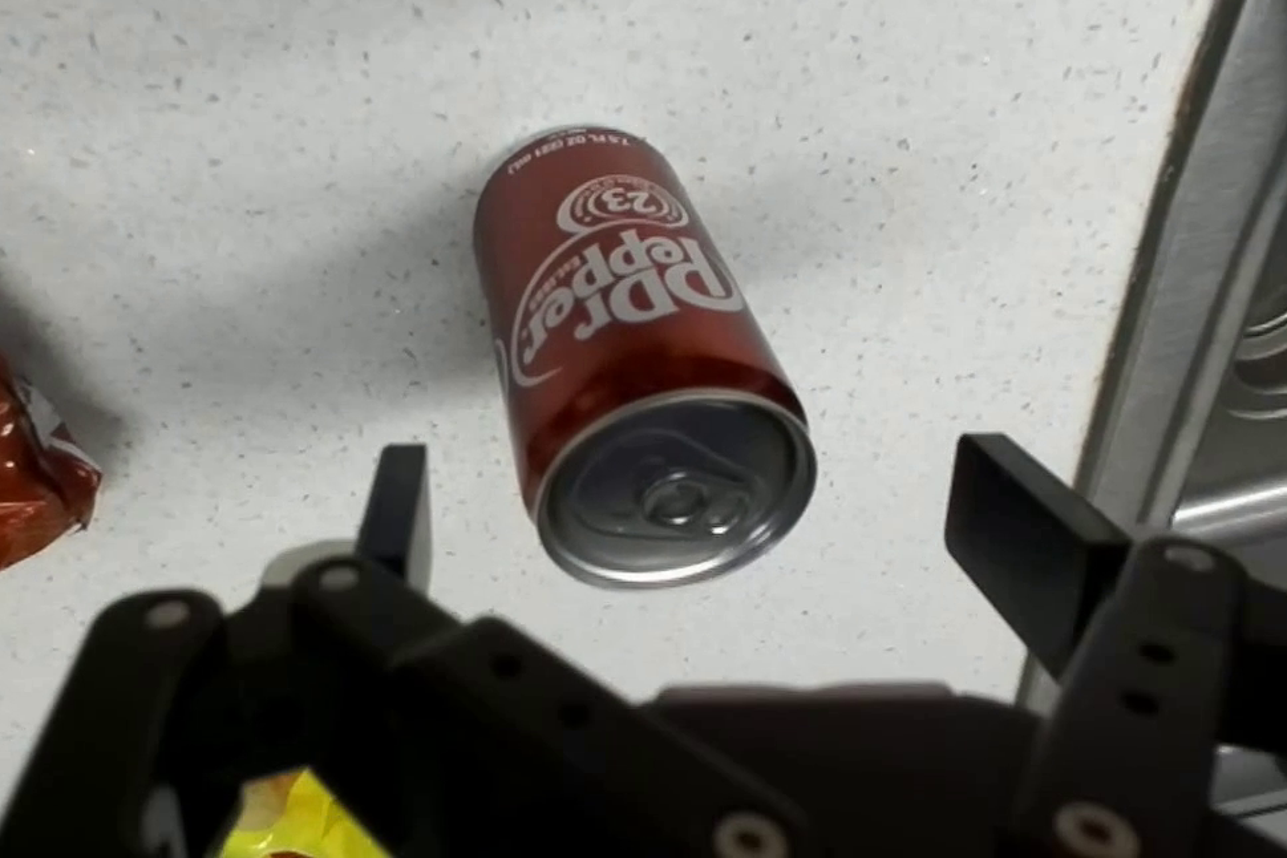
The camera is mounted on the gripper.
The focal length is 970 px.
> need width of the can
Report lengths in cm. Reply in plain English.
It measures about 5.1 centimetres.
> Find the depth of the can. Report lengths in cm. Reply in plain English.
Roughly 17.9 centimetres.
